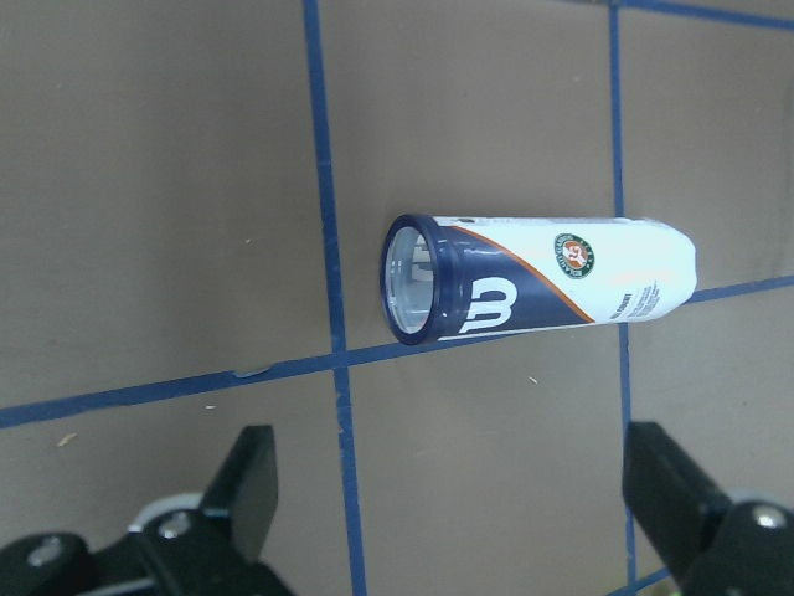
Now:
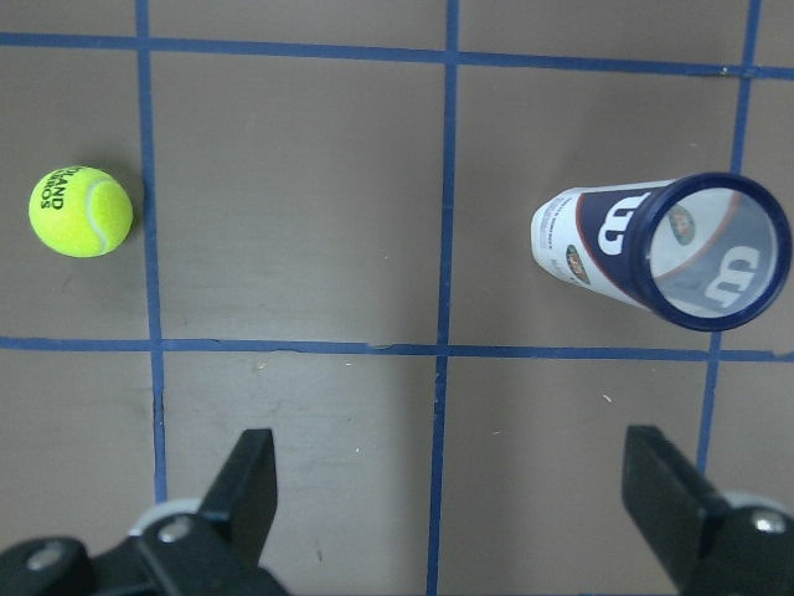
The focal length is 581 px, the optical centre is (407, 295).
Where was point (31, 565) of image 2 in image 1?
on the gripper
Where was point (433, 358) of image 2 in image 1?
[329, 372]
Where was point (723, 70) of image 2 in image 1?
out of view
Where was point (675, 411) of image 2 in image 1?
[598, 380]
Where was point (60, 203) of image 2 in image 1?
out of view
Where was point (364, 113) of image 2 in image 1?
[182, 35]
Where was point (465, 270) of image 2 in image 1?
[354, 247]
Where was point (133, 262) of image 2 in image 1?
out of view
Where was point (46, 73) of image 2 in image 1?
out of view
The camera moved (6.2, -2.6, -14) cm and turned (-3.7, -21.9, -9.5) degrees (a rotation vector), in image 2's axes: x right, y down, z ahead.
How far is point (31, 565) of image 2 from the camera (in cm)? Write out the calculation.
In image 1: it moves with the camera, so can't triangulate
Estimated depth ≈ 9.0 cm
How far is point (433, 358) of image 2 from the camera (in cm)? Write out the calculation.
In image 1: (329, 372)
Lens distortion: small
With the camera's turn undone = (329, 372) rotated by (3.7, 21.9, 9.5) degrees = (545, 340)
Disparity in x = 545 − 433 = 112 px
Pixels from centre = 545 − 407 = 138 px
Depth = (focal length × move right − pixels from centre × move ahead) / disparity = (581 × 6.2 − 138 × (-14)) / 112 = (3602.2 − (-1932)) / 112 = 5534.2 / 112 = 49.4 cm
